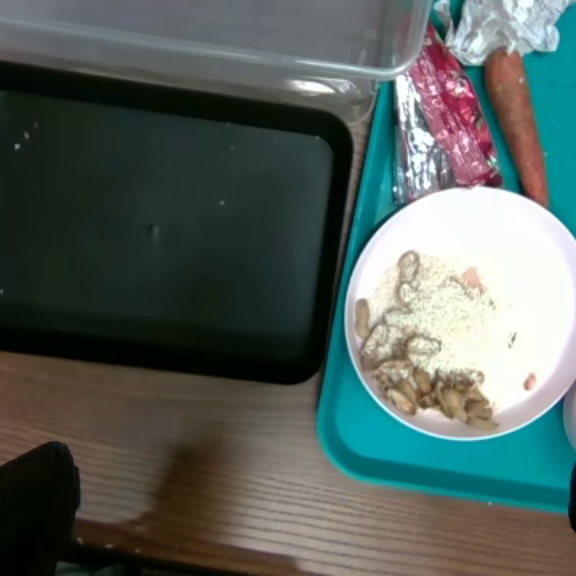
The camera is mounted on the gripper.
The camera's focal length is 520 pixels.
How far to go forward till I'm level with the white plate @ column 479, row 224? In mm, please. ~294mm
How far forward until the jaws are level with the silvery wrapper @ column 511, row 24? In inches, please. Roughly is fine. ~13in
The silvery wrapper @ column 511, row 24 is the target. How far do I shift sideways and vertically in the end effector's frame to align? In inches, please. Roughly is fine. right: 5in, then up: 3in
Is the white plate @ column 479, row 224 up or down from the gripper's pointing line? down
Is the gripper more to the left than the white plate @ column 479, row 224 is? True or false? true
